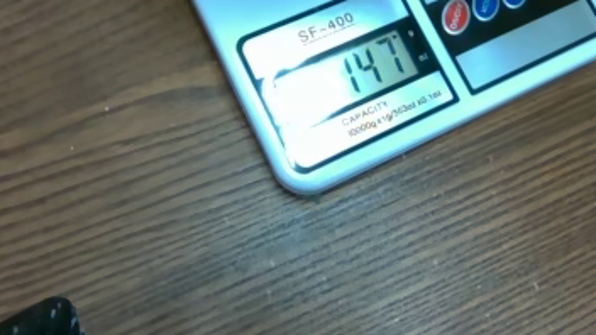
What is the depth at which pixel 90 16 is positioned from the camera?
0.230 meters

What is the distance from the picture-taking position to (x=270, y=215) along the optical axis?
0.208m

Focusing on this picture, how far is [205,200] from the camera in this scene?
209mm

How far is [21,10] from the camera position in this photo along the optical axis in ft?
0.756

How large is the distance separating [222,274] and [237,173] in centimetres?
3.8

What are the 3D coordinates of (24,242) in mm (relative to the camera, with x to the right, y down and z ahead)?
(-96, 26, 206)

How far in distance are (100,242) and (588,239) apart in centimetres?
18.2

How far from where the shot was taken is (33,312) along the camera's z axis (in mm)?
89

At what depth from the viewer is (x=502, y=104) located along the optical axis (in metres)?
0.207

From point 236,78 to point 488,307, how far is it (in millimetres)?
124

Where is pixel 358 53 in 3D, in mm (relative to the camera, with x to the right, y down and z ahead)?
(23, -43, 205)

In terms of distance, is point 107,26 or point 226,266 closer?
point 226,266

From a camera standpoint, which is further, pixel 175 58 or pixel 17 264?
pixel 175 58

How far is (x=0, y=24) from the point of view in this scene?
22.9 centimetres

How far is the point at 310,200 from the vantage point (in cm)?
20.9

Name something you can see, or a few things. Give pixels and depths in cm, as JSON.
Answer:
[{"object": "white scale", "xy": [368, 17], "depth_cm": 20.7}]

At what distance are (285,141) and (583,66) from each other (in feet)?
0.439
